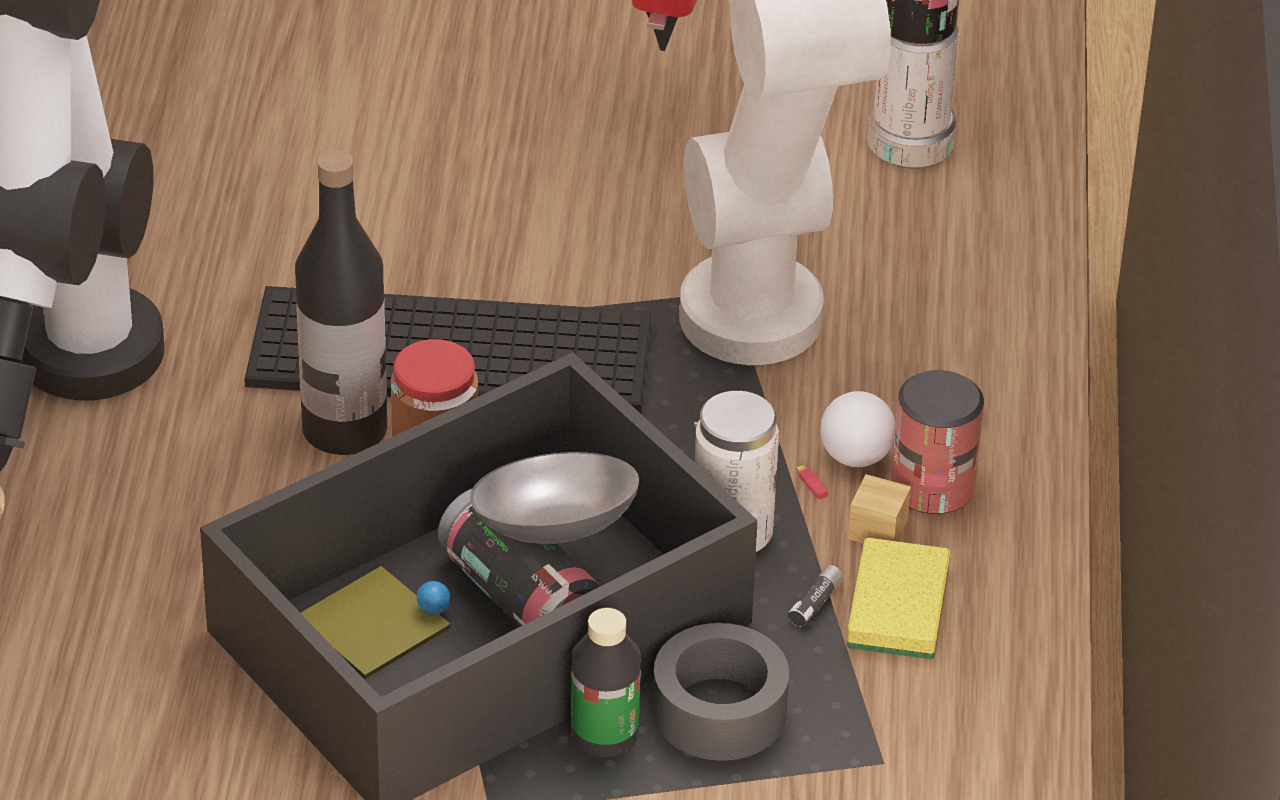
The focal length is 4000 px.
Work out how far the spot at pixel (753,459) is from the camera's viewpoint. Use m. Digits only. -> 3.38
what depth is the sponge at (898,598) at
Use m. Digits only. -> 3.39
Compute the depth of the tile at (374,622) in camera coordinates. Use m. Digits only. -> 3.37
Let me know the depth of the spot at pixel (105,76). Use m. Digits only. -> 3.95
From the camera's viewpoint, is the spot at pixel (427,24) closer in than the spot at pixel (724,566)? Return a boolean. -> False
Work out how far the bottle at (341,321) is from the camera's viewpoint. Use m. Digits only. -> 3.44
